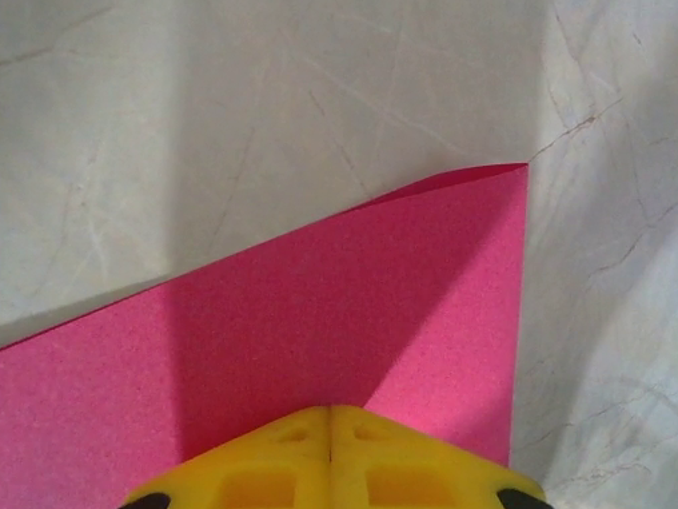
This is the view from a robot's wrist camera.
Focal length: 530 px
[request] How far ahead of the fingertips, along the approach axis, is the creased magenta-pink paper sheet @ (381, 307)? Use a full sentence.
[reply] The forward offset of the creased magenta-pink paper sheet @ (381, 307) from the gripper's fingertips along the gripper's axis is 9 mm.
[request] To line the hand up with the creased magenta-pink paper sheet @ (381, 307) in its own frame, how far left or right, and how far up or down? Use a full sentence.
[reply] The alignment correction needed for the creased magenta-pink paper sheet @ (381, 307) in the gripper's own frame is 9 mm to the right and 21 mm up.
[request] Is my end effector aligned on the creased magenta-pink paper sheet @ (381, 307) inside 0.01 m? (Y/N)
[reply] N.
